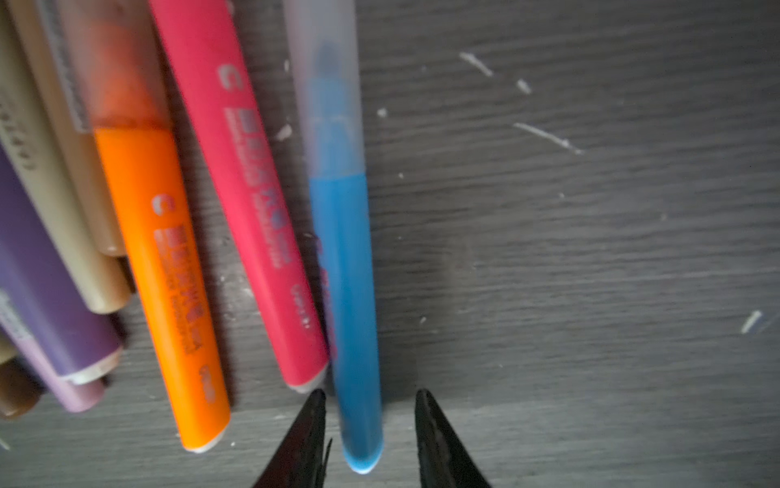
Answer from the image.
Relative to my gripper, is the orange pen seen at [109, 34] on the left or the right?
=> To line up with the orange pen seen at [109, 34], the gripper must shift left.
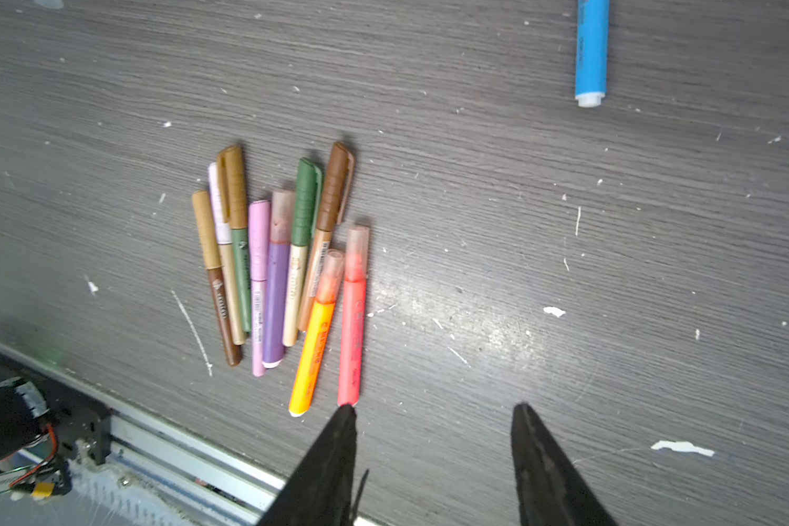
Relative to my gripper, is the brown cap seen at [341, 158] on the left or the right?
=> To line up with the brown cap seen at [341, 158], the gripper must shift left.
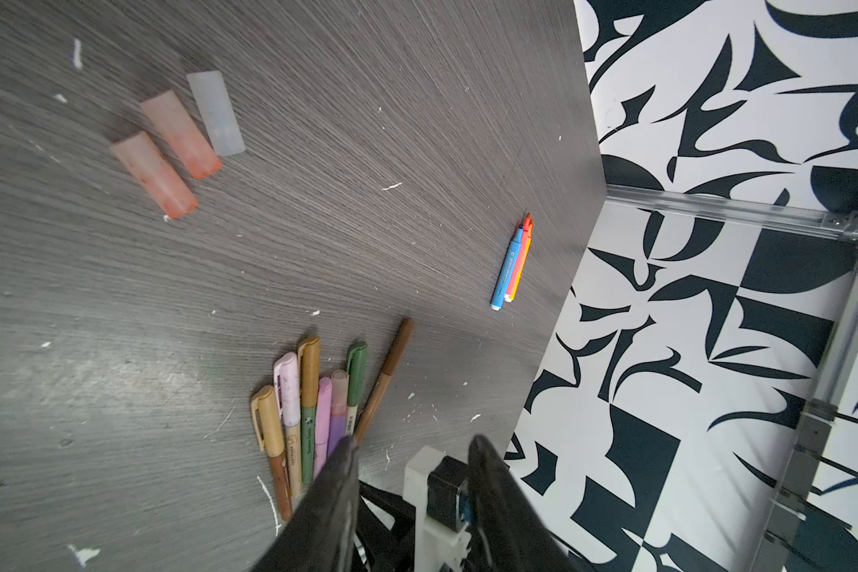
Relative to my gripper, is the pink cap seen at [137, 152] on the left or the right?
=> To line up with the pink cap seen at [137, 152], the gripper must shift left.
